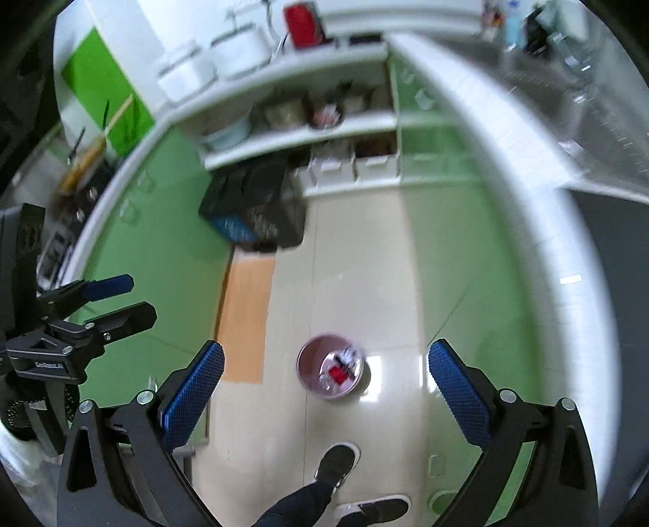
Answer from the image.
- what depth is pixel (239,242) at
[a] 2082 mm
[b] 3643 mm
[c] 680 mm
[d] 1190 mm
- d
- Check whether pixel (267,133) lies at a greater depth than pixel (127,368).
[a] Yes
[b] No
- a
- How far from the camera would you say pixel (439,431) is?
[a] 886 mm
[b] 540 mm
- b
